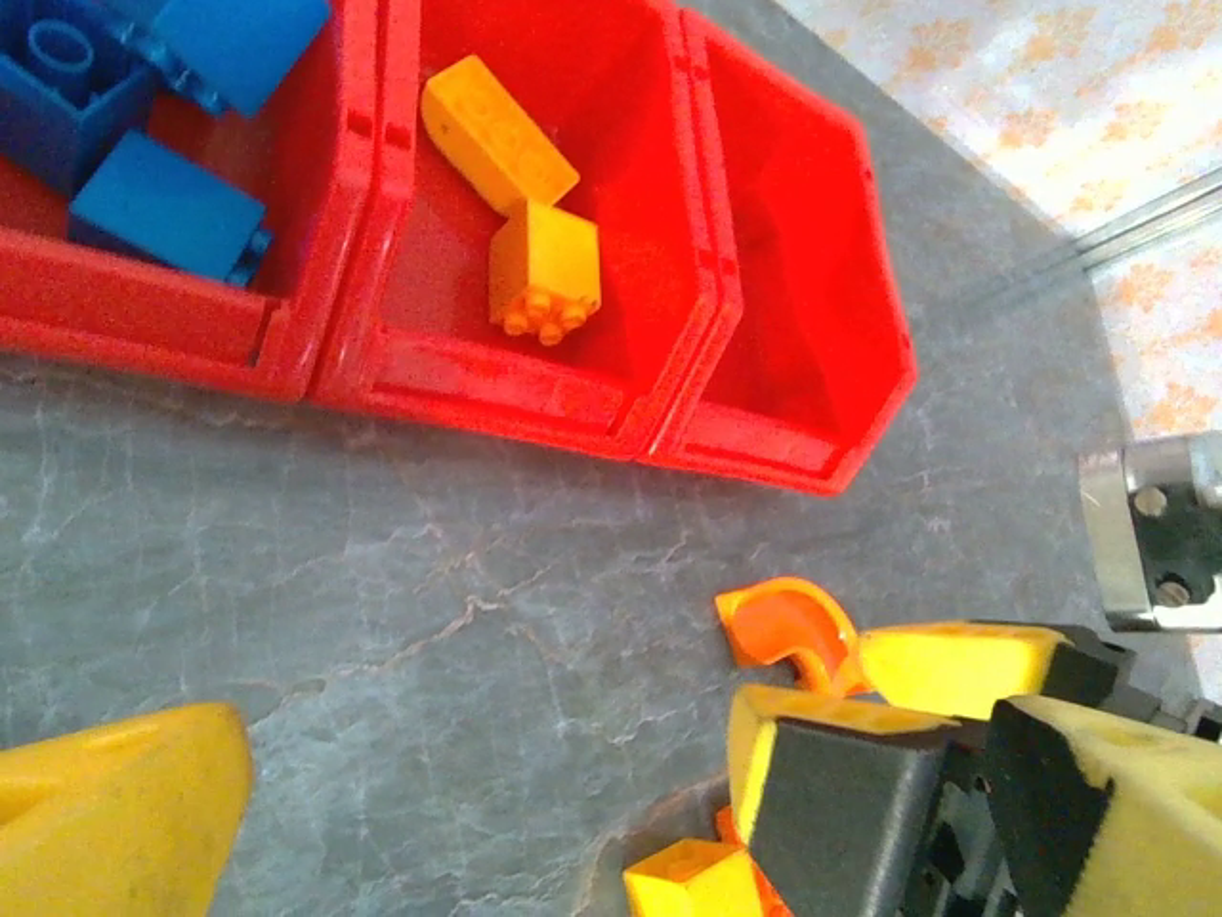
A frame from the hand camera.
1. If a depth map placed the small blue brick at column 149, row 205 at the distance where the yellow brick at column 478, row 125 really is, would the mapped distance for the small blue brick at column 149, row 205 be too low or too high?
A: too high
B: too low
A
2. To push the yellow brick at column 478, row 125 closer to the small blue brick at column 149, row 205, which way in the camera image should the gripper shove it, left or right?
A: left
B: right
A
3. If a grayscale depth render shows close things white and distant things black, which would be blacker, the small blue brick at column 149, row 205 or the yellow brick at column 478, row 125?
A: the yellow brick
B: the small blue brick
A
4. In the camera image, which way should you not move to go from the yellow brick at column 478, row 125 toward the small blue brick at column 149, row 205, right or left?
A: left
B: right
B
